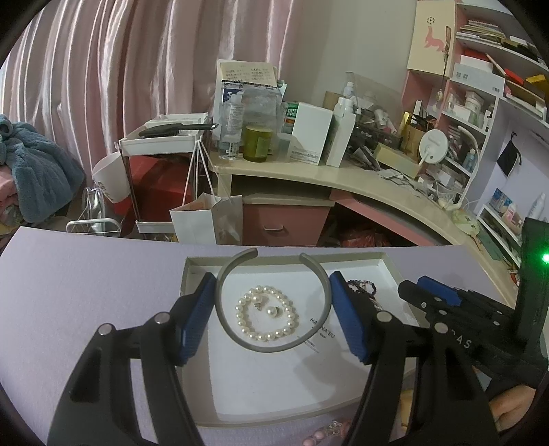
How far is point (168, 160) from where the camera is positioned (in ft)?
2.006

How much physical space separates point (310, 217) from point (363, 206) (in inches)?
7.40

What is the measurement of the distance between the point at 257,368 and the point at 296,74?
0.983 m

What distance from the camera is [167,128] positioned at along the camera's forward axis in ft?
1.553

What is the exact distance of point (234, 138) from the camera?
0.538m

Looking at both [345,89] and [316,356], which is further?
[345,89]

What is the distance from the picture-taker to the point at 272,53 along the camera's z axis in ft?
2.067

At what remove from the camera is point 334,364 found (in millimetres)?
186

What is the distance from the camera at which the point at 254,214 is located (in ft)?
2.156

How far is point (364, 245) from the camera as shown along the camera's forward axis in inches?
36.34

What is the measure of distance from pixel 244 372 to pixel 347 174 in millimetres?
651

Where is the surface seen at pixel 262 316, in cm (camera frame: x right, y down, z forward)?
(-1.3, 10.5, 22.3)

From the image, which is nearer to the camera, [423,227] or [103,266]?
[103,266]

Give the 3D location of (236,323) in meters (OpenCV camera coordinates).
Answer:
(-0.041, 0.109, 0.212)

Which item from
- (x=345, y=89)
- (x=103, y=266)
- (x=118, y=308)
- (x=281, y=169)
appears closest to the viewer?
(x=118, y=308)

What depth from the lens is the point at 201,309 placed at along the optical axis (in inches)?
3.29

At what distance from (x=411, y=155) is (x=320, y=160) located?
0.536m
